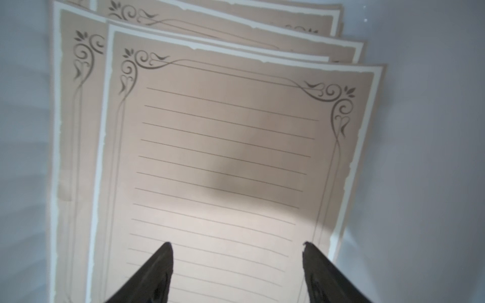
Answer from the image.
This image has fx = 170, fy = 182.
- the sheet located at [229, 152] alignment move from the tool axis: Left 0.6 centimeters / up 3.1 centimeters
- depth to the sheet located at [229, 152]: 12.7 centimeters
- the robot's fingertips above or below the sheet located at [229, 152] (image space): Below
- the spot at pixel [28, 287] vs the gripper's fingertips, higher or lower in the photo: Lower
